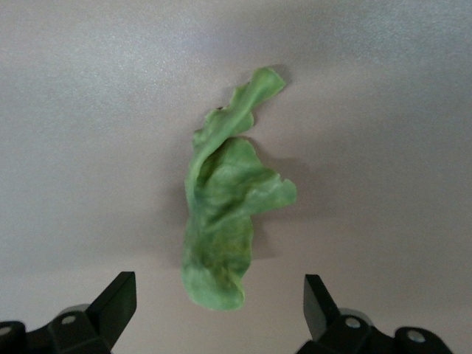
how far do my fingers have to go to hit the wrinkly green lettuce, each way It's 0.6 cm right, 5.8 cm up and 0.4 cm forward.
